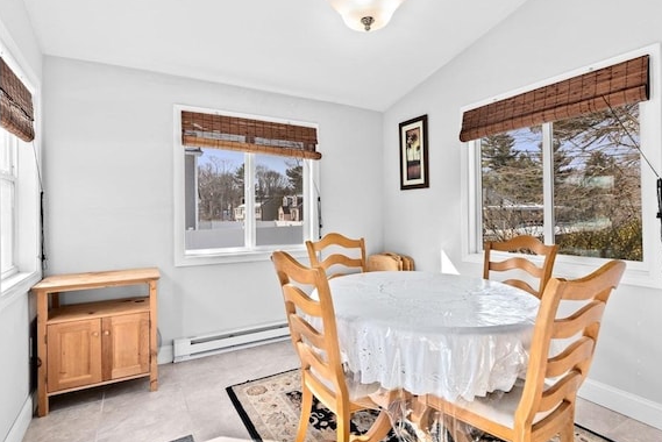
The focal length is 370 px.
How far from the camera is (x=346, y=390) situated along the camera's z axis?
4.80 ft

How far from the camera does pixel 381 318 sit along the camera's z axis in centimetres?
145

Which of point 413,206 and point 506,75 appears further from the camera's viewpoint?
point 413,206

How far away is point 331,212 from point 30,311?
98.6 inches

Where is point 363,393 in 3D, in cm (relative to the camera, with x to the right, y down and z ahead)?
(14, 71, 153)

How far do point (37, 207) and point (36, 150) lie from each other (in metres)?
0.38

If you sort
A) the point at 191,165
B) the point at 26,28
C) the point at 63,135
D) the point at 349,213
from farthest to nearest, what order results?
the point at 349,213 > the point at 191,165 > the point at 63,135 > the point at 26,28

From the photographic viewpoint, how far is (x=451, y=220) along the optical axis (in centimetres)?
331

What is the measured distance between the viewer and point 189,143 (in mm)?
3087

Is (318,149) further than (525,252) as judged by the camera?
Yes

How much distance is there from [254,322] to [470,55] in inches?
120

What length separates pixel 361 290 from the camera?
74.2 inches

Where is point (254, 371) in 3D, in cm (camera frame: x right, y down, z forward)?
(-59, 115, 286)

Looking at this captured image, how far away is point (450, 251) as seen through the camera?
333 centimetres

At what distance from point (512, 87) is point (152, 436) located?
3.29 meters

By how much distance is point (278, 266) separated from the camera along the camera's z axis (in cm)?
159

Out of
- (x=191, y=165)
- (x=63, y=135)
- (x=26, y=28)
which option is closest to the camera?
(x=26, y=28)

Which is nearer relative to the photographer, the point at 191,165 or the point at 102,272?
the point at 102,272

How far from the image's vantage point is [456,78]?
126 inches

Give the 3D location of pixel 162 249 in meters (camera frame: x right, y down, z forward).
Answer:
(-1.38, 0.23, 3.05)

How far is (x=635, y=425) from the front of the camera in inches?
81.2

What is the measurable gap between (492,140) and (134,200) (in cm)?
298

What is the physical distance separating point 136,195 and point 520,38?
3.18 metres
